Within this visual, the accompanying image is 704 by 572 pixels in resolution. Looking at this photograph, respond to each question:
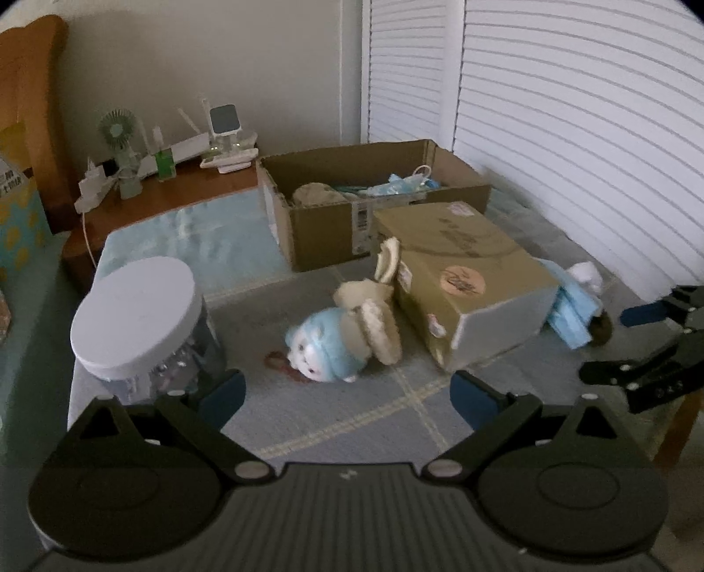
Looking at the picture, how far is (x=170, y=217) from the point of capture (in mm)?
391

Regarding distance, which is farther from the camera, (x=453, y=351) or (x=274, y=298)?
(x=274, y=298)

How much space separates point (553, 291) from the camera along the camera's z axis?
20.2 centimetres

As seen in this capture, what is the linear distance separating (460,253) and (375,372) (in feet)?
0.332

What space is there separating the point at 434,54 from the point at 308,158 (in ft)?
1.427

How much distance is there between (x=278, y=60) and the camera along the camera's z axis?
28.98 inches

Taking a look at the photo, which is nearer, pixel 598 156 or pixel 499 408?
pixel 499 408

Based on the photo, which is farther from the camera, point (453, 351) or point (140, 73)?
point (140, 73)

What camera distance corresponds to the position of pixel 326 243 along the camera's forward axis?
288 millimetres

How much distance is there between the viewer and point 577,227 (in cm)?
35.3

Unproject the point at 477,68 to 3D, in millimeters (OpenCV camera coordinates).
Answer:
(212, -370, 410)

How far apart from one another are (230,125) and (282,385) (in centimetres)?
64.4

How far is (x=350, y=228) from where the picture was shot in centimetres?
28.5

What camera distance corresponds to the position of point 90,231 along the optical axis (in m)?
0.501

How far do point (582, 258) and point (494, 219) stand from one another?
4.85 inches

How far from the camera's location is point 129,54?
0.539m

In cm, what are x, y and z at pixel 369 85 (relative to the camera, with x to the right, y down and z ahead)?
(6.3, -61.1, 81.0)
